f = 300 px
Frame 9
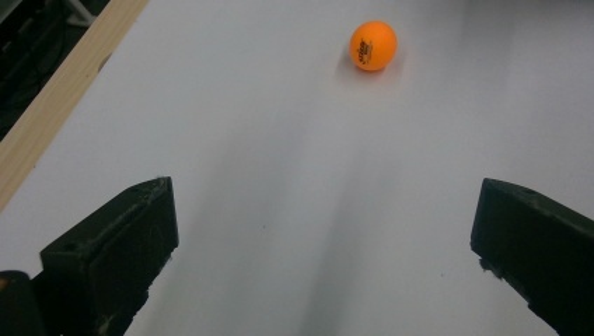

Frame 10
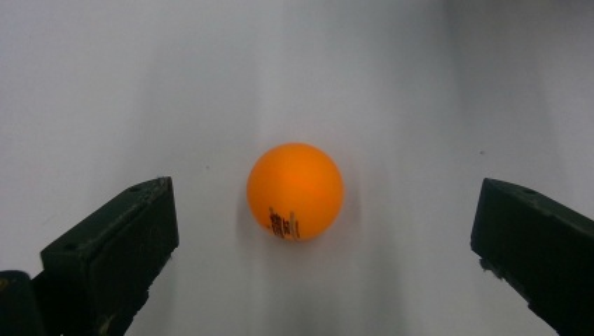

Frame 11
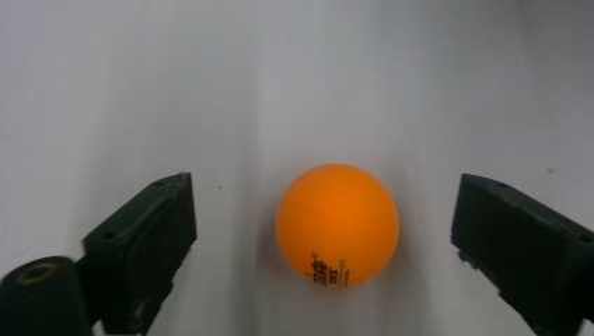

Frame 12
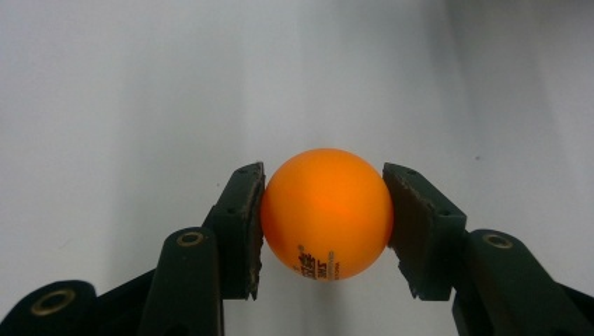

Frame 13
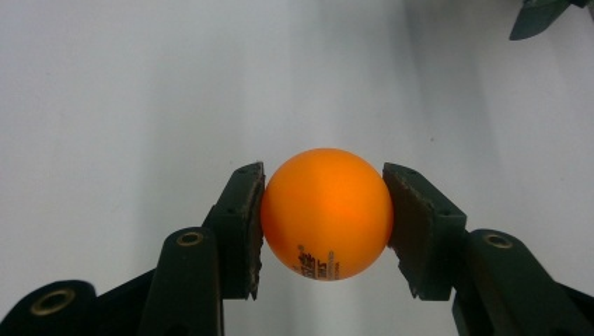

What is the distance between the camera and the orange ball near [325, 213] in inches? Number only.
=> 2.8
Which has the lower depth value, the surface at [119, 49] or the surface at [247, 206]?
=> surface at [247, 206]
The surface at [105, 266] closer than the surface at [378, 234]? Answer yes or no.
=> no
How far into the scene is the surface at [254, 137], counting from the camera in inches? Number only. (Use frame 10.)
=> 6.4
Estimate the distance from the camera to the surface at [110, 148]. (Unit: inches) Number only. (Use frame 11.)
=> 5.7
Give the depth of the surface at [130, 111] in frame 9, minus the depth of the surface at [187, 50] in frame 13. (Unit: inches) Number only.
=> 2.5
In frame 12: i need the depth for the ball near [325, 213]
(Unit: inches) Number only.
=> 2.8
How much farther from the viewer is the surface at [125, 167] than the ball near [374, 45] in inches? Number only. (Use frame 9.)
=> 1.5
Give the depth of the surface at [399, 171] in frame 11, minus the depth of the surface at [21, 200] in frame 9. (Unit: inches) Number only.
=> -6.2
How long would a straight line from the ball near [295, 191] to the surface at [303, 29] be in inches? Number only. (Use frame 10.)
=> 4.5
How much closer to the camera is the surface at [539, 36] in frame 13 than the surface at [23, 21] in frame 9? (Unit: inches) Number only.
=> 52.8
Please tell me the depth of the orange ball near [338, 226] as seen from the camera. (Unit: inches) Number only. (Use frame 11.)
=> 3.4
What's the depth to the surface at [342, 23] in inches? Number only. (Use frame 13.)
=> 9.3
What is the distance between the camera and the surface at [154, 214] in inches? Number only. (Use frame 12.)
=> 6.5
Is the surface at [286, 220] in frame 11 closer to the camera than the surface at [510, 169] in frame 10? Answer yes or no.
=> yes
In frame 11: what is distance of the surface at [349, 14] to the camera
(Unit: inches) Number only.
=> 6.0
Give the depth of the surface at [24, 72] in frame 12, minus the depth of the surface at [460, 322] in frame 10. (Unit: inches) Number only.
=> 3.0
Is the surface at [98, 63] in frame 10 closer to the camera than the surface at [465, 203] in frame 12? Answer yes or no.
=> no
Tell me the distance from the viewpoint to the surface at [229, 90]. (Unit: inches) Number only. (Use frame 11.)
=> 5.8
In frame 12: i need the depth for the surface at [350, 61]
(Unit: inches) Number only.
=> 7.1
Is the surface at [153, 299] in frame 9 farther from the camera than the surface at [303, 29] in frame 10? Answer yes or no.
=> yes
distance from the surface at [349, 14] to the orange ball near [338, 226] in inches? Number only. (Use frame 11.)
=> 4.5
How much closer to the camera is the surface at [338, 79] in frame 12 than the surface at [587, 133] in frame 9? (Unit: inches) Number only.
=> 1.6
